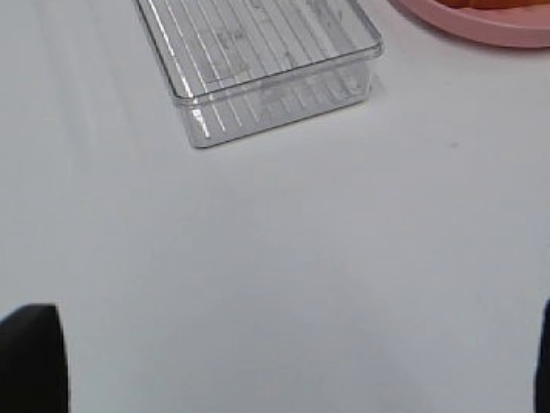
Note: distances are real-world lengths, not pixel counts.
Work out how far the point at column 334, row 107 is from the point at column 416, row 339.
16.6 cm.
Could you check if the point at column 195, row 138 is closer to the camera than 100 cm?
Yes.
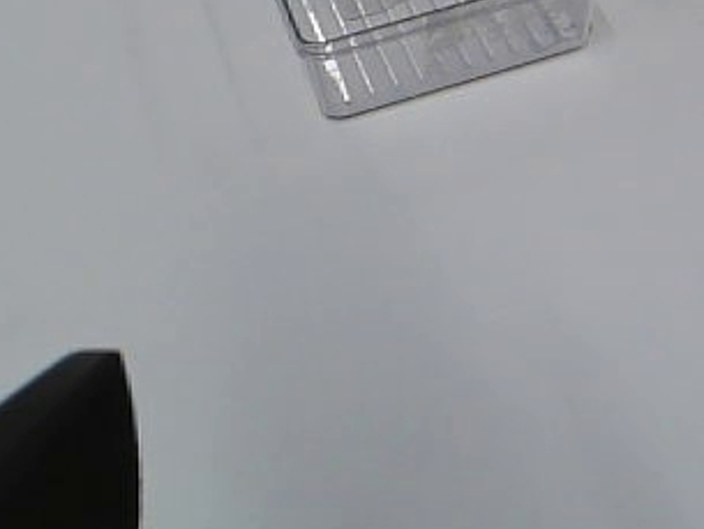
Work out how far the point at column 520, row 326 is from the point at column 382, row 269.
5.7 cm.
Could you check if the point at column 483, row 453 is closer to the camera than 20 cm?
No.
